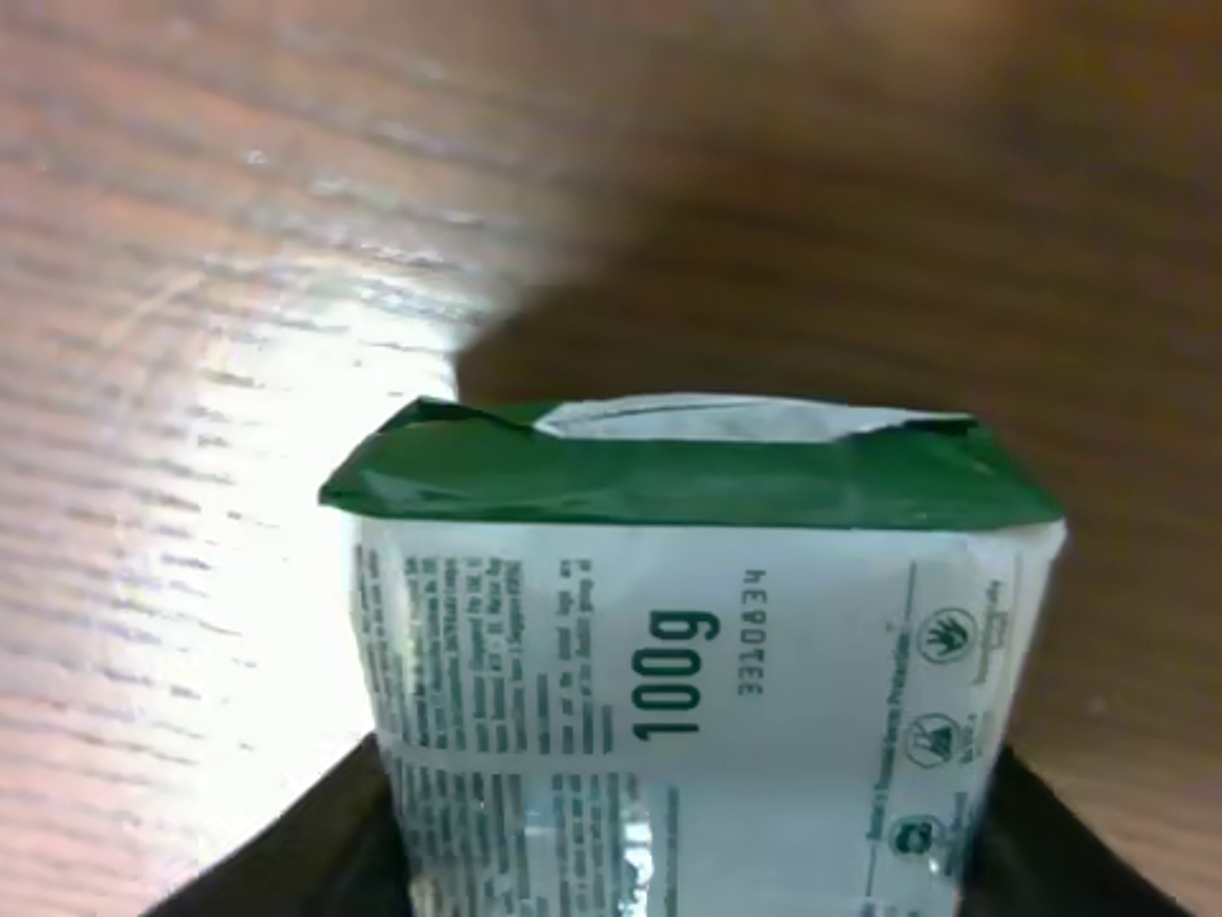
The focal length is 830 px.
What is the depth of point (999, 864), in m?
0.07
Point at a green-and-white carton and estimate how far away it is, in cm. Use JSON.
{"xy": [701, 587], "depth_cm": 6.1}
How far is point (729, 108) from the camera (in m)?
0.08
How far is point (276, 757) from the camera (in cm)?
10.2
